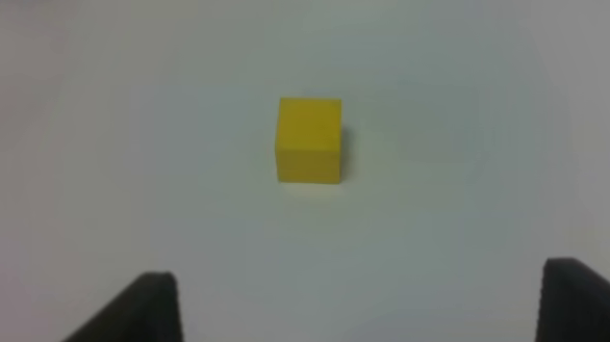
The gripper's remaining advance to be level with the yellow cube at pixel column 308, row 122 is 26.5 centimeters.
